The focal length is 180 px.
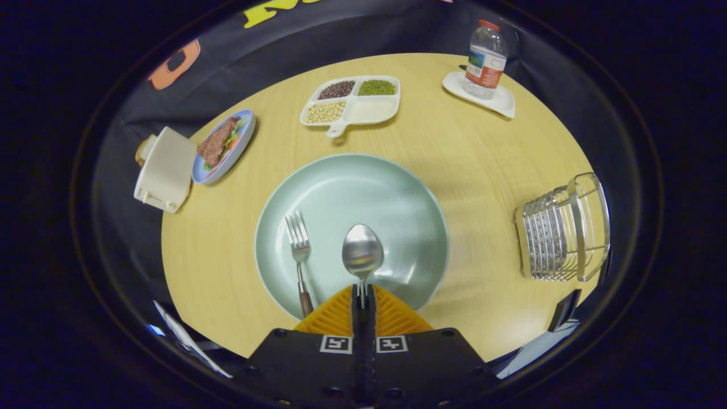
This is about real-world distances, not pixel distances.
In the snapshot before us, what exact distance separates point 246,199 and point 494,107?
46.9 cm

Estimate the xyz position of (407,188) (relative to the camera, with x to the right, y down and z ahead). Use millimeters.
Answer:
(40, -24, 187)

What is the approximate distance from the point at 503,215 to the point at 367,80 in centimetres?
35.6

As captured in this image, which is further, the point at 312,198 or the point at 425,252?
the point at 312,198

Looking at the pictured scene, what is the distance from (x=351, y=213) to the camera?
0.199m

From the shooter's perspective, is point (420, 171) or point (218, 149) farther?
point (218, 149)

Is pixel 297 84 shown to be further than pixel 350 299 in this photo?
Yes

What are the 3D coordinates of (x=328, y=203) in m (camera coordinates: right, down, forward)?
(-0.047, -0.008, 0.207)

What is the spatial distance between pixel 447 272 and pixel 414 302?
0.051 metres

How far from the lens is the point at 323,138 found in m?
0.254

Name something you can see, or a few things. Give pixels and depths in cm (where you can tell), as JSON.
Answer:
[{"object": "pale green plate", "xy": [397, 193], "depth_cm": 19.2}, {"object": "white tray", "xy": [500, 101], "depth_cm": 22.3}, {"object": "wire cutlery holder", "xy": [565, 229]}, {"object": "metal spoon", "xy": [362, 252], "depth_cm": 17.3}, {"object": "water bottle", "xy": [485, 59]}, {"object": "cream toaster", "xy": [166, 170]}]

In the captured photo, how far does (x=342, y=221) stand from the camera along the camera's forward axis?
19.8cm

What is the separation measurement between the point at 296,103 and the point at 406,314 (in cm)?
43.2

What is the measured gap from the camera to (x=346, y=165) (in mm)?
202

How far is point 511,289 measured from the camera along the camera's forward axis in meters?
0.144

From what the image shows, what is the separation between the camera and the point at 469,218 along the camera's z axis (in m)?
0.184

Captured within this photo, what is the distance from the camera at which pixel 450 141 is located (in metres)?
0.218

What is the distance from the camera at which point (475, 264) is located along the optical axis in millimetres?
166
